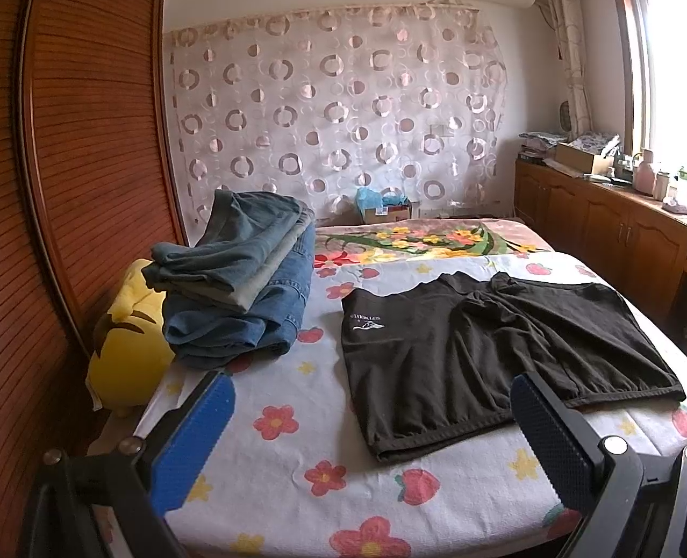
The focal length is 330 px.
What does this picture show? A bedroom with a dark garment spread out on a flowery bed, a stack of folded clothes beside it, and two gripper jaws in the foreground.
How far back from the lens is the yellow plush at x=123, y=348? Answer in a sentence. The photo places the yellow plush at x=123, y=348 at a depth of 20.1 in.
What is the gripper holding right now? Nothing, its jaws are open.
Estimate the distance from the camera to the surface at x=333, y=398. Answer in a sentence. In camera coordinates, the surface at x=333, y=398 has a depth of 12.6 in.
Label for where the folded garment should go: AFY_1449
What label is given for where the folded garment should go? AFY_1449
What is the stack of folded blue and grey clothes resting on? The folded clothes are on the bed.
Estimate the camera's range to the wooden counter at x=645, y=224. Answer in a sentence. The depth of the wooden counter at x=645, y=224 is 39.7 in.
